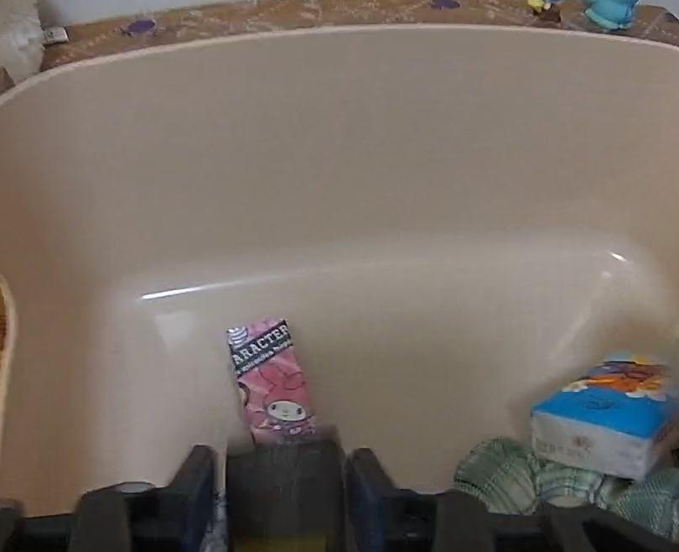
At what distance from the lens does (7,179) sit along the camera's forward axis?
0.192m

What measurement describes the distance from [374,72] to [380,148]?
0.035m

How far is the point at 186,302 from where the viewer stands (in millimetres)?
276

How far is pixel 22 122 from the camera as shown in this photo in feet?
0.630

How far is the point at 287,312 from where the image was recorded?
10.80 inches

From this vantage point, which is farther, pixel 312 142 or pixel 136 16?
pixel 136 16

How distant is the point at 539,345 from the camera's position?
271mm

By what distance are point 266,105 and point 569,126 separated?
0.422 feet

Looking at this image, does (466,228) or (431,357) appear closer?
(431,357)

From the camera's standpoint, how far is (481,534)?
0.086 metres

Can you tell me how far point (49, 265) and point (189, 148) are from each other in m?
0.071

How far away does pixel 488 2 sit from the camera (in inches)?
19.79

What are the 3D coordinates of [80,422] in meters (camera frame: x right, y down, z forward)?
(-0.102, 0.057, 0.227)

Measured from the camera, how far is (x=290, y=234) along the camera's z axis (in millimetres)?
273

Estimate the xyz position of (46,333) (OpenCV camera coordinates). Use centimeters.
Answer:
(-11.0, 2.1, 21.7)

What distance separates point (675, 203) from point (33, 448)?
0.288 m

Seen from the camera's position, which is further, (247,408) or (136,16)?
(136,16)
